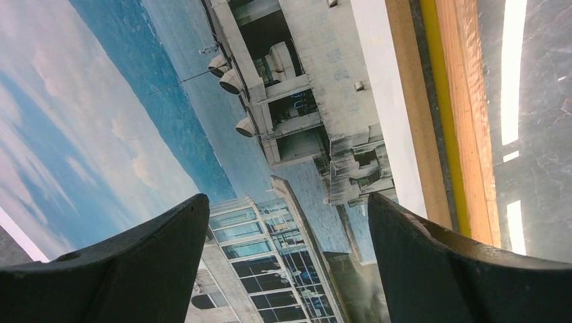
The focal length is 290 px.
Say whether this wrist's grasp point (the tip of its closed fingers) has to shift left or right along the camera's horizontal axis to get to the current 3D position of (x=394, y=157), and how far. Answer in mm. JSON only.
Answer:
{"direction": "right", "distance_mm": 60}

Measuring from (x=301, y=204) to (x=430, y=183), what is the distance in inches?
3.03

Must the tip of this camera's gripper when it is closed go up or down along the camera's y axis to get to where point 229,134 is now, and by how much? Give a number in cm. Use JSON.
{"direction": "up", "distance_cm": 3.4}

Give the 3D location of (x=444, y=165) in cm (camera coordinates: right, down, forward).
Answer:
(8.7, 0.2, 16.3)

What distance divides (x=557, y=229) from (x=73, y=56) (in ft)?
0.97

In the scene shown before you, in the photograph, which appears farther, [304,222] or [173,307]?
[304,222]

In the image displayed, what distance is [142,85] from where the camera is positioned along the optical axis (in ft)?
0.53

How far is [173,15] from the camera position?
143 mm

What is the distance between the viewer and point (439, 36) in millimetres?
131

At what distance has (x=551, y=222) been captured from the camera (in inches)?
6.79

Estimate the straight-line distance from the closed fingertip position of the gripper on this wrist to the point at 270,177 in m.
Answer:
0.03

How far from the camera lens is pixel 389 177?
16.9 cm

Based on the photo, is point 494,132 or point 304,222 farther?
point 304,222

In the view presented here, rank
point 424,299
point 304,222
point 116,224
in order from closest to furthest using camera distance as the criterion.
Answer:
1. point 424,299
2. point 304,222
3. point 116,224

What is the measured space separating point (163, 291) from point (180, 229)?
0.88 inches

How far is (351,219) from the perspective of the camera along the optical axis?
0.18 m

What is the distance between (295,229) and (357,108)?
88 millimetres

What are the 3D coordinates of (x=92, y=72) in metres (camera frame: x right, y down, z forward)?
(-0.110, -0.050, 0.161)

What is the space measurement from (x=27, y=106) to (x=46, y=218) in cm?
8.9

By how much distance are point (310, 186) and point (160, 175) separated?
0.10 m

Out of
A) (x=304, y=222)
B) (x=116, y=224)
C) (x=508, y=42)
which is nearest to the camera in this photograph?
(x=508, y=42)

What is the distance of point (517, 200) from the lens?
16.9cm

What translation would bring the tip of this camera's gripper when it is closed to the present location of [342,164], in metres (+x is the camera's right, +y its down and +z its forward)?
(0.032, -0.017, 0.019)

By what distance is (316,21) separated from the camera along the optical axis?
13.8 centimetres

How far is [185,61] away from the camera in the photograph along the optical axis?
0.15 meters

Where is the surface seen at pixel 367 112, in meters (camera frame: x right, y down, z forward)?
(0.041, -0.026, 0.154)
